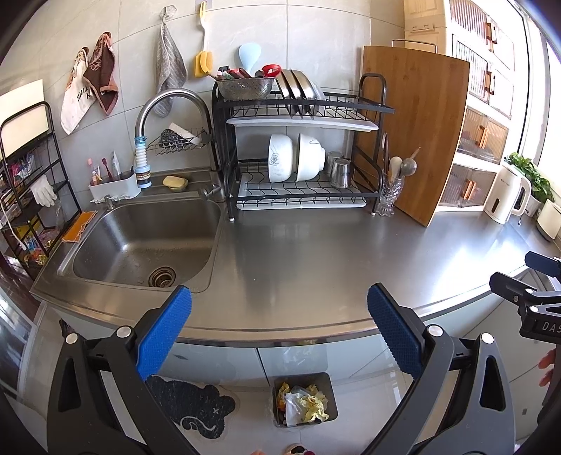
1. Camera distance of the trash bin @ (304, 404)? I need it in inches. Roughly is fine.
Estimated at 22 inches.
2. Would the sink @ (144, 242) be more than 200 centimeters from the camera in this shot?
No.
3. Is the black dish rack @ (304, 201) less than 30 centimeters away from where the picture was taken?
No.
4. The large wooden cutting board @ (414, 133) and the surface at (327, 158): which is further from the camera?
The surface at (327, 158) sits farther back.
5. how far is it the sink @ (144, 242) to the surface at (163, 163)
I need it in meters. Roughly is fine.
The distance is about 0.34 meters.
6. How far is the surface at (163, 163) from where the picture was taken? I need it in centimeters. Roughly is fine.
The depth is 72 centimeters.
